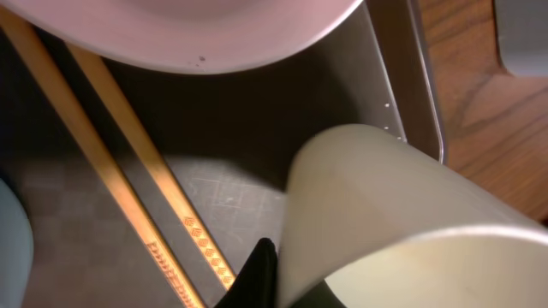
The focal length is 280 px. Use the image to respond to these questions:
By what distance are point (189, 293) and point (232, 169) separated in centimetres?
7.1

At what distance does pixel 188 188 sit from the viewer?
13.0 centimetres

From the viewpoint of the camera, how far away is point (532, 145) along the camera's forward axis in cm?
20.4

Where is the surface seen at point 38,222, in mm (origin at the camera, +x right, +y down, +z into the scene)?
(-99, 28, 114)

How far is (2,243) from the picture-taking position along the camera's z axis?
109mm

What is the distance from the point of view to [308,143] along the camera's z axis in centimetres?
14.0

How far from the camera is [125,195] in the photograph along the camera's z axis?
0.119 m

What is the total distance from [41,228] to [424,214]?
0.143 metres

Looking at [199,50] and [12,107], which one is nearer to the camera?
[199,50]

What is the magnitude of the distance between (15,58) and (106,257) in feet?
0.290

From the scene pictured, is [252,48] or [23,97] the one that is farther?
[23,97]

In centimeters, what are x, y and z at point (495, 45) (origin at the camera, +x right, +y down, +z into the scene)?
(12.8, -6.4, 16.1)

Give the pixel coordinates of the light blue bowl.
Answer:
(8, 257)

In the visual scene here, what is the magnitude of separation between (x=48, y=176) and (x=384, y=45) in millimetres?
158

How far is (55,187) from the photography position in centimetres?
11.2

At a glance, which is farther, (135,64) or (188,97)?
(188,97)

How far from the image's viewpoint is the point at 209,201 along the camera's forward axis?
0.444 ft

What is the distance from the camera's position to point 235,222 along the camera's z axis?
144mm
